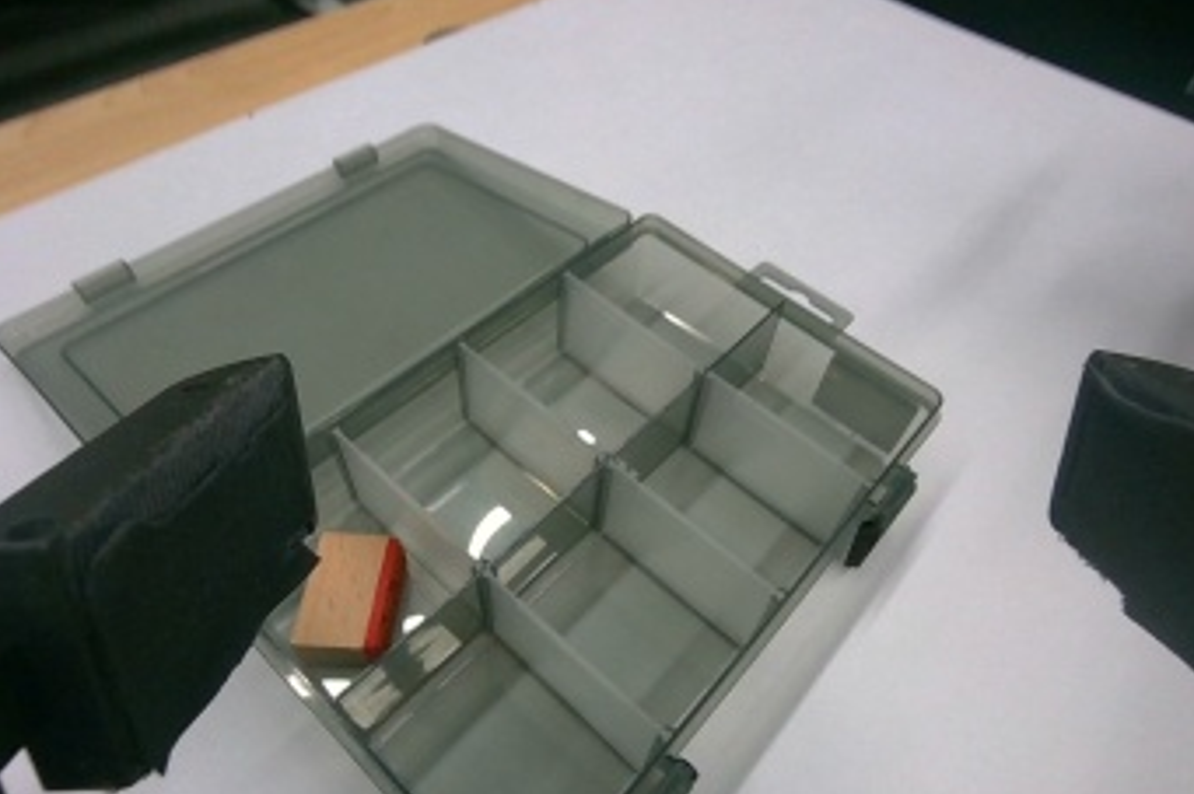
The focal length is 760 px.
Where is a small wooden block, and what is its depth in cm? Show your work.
Position in the image: (351, 592)
Edge pixels: (339, 667), (360, 532)
Size in pixels = √((360 - 339)² + (667 - 532)²) = 137 px
Real size ≈ 3.8 cm
Distance = focal length · real size / size in pixels = 760 · 3.8 / 137 = 21.1 cm
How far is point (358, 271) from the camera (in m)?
0.313
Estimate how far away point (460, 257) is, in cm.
32.0
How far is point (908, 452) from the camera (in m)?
0.239
